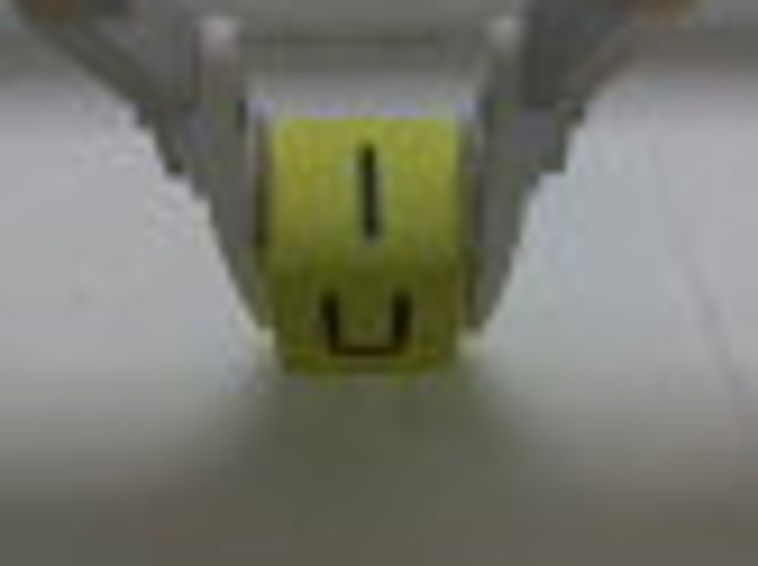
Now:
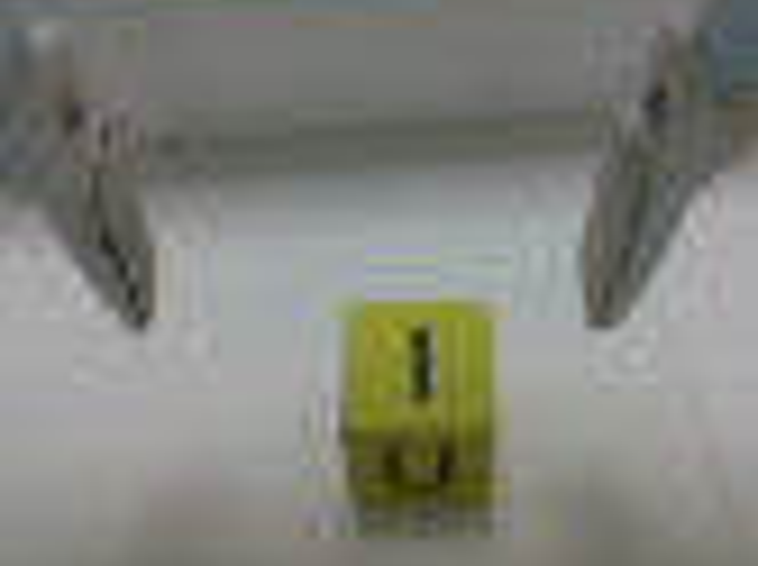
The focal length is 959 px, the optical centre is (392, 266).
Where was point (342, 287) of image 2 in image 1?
hidden
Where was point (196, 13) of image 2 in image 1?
out of view
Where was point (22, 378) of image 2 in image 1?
out of view
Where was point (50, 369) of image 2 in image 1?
out of view
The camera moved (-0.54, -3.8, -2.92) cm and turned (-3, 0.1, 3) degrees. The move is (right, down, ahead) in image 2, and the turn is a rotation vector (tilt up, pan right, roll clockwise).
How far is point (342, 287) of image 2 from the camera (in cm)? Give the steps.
Same point in image 1: hidden, so can't triangulate
Depth ≈ 26.9 cm
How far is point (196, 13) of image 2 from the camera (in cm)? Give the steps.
Same point in image 1: out of view, so can't triangulate
Depth ≈ 27.1 cm
